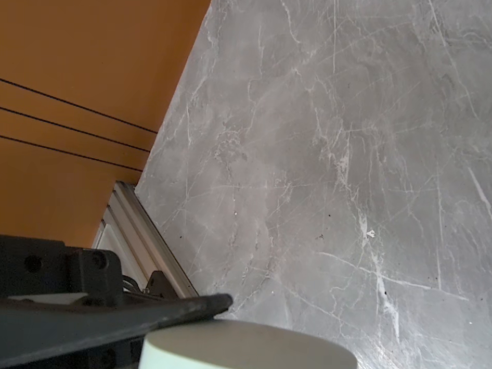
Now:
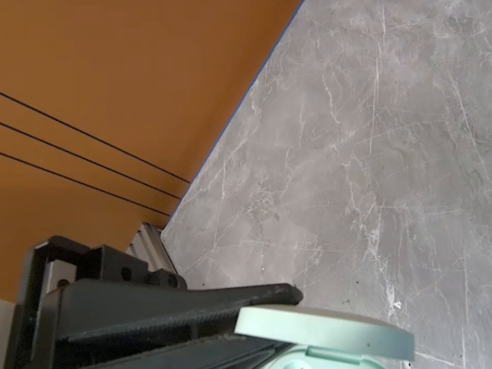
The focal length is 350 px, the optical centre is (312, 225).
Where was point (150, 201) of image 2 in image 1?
[119, 158]
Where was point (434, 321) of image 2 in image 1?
[408, 246]
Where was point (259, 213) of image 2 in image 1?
[227, 155]
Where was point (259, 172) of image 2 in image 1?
[222, 110]
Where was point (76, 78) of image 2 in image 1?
[5, 25]
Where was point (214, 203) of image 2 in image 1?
[181, 151]
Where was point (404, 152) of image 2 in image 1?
[369, 66]
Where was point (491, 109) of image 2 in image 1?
out of view
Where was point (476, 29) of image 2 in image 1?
out of view
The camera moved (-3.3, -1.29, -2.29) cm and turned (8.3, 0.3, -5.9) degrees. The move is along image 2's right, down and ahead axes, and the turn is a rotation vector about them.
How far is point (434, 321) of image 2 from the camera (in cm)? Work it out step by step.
Same point in image 1: (408, 246)
Lens distortion: small, but non-square pixels can throw off triangulation
Depth by eye: about 30.1 cm
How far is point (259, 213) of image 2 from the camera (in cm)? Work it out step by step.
Same point in image 1: (227, 155)
Lens distortion: small, but non-square pixels can throw off triangulation
Depth by eye: about 47.0 cm
